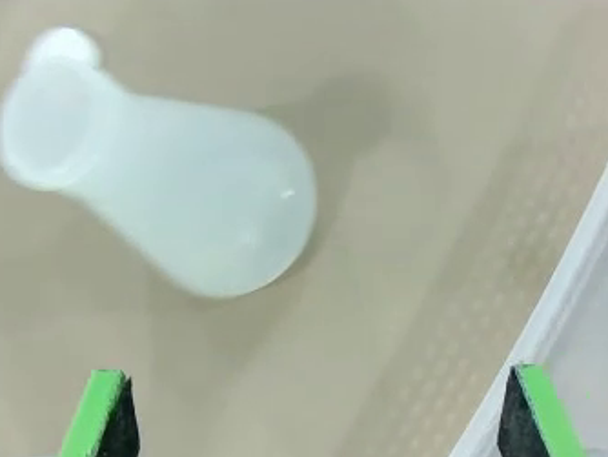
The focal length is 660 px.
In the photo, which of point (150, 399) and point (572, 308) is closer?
point (572, 308)

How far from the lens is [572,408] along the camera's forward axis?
0.988ft

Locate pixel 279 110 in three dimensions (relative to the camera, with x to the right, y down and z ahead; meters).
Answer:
(-0.014, -0.068, 0.375)

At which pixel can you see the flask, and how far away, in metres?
(188, 192), 0.267 metres

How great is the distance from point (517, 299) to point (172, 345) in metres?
0.194

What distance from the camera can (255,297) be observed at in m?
0.362

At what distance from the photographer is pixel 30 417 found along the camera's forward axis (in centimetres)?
39.7

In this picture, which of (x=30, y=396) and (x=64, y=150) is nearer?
(x=64, y=150)

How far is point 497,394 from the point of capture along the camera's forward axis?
265 mm

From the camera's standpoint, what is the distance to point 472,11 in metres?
0.349

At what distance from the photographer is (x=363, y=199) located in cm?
35.2

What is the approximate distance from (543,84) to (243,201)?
0.171 meters

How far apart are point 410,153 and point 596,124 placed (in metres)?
0.101

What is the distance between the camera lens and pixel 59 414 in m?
0.391

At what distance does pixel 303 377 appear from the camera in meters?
0.347

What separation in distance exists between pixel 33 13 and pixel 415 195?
0.318m

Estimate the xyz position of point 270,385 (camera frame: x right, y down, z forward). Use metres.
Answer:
(-0.018, 0.085, 0.352)

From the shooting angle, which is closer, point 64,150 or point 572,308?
point 64,150
